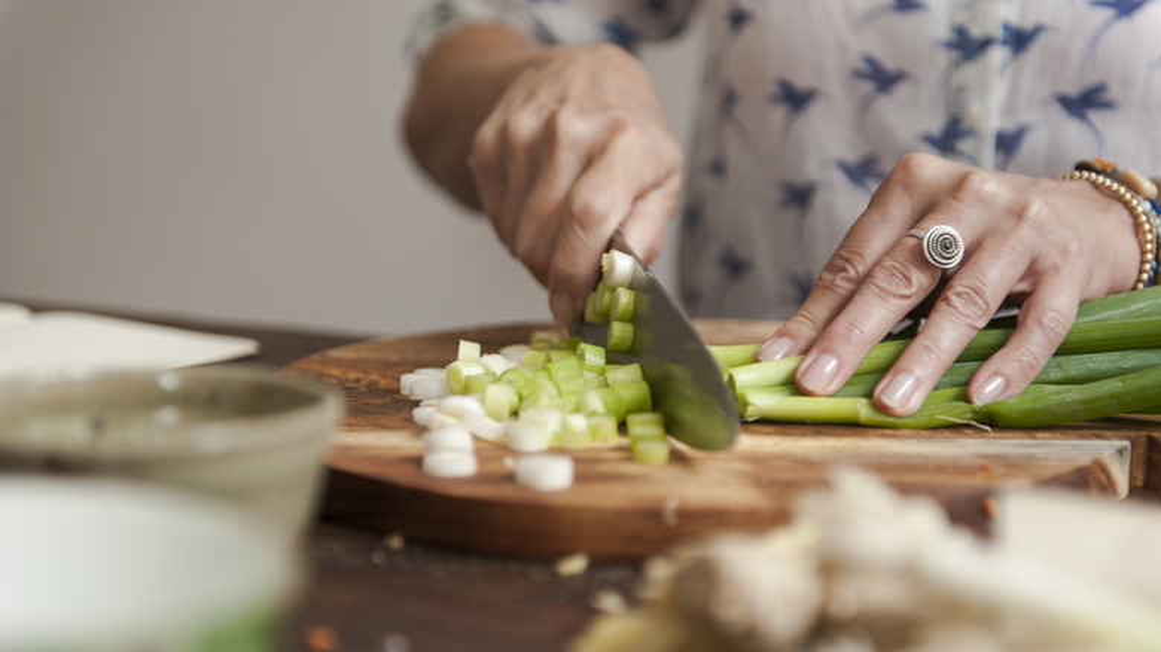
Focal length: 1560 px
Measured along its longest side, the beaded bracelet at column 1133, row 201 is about 6.8 centimetres.
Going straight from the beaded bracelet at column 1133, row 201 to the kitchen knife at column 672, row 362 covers 26.7 centimetres.
